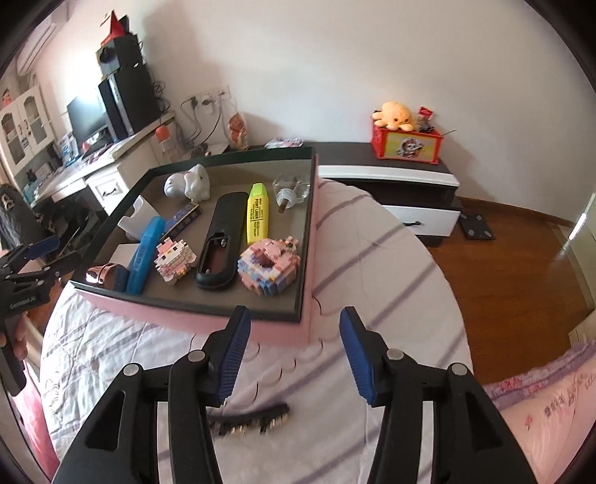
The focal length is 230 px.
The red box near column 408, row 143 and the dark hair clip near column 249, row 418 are 1.130 m apart.
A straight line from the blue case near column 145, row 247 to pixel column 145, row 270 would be 0.026 m long.
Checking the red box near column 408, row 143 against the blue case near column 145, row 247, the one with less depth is the blue case.
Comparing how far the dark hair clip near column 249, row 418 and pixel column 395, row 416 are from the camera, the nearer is pixel column 395, row 416.
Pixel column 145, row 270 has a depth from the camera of 0.223 m.
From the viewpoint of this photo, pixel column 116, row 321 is 0.200 m away.
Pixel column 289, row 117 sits 1.062 m from the camera.
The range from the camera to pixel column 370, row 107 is 0.958 m.
